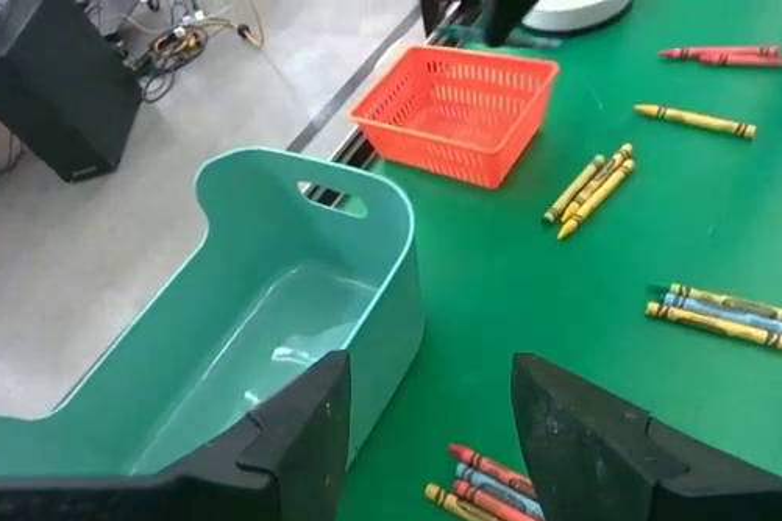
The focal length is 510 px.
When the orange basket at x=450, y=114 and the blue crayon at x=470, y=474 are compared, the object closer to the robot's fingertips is the blue crayon.
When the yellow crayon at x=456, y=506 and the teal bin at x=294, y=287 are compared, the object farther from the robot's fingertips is the teal bin.
